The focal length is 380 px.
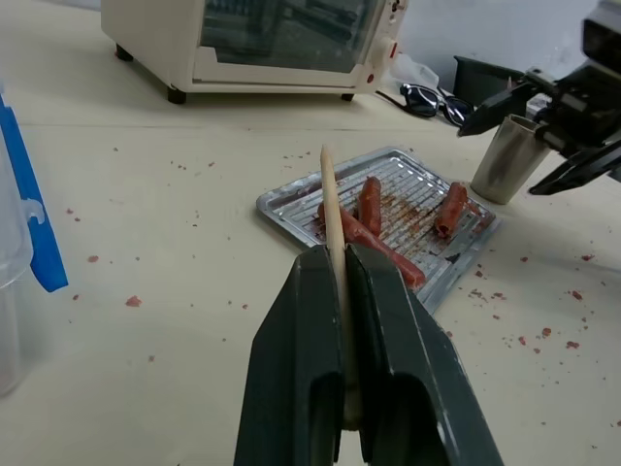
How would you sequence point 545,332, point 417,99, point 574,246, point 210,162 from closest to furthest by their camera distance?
point 545,332, point 210,162, point 574,246, point 417,99

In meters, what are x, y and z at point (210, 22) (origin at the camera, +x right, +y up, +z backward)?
(-0.092, 0.198, -0.352)

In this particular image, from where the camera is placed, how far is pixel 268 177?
0.33m

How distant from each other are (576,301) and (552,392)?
127 millimetres

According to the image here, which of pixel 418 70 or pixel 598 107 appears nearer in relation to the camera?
pixel 598 107

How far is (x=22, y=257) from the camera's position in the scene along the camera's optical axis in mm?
141

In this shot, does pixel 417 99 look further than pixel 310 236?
Yes

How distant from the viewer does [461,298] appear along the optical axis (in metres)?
0.27

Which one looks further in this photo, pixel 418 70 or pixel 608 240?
pixel 418 70

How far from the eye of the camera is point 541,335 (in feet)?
0.86

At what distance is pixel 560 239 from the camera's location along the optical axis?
409mm

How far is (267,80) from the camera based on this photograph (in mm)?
431

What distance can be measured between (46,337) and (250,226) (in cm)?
13.7

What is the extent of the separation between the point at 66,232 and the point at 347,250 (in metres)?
0.19

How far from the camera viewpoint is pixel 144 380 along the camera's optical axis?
161 millimetres

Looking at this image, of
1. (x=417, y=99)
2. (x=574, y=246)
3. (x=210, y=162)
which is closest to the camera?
(x=210, y=162)

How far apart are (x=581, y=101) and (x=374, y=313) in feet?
1.26

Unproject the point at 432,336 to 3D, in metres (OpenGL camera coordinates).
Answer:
(0.021, -0.018, -0.065)

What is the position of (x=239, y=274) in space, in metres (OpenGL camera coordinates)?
(-0.042, -0.024, -0.228)

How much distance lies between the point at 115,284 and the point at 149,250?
32mm

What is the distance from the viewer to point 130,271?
205 millimetres

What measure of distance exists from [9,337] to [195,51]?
11.86 inches

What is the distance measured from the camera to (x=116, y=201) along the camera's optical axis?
0.25m
